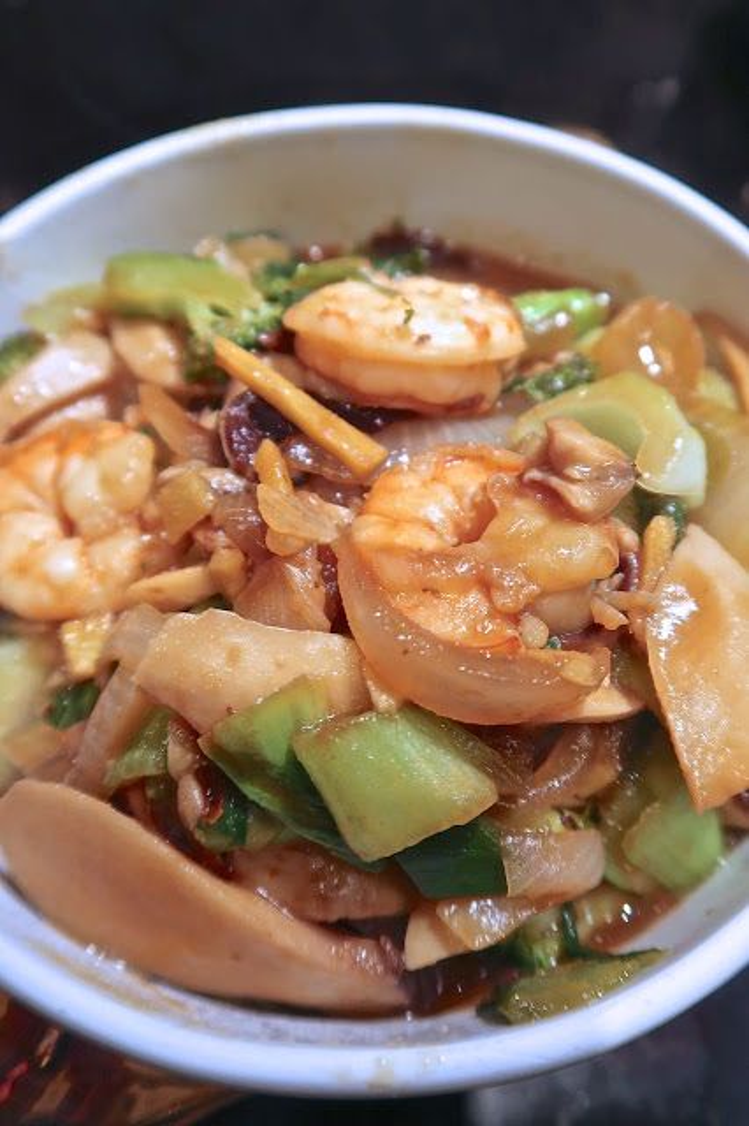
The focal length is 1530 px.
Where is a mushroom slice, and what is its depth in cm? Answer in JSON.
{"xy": [243, 665], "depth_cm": 27.4}
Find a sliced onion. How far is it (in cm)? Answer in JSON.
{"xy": [459, 664], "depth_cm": 26.5}
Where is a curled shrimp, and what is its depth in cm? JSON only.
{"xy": [470, 586], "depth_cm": 27.5}
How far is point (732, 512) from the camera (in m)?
0.312
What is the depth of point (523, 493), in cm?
28.8
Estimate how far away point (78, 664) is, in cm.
30.5
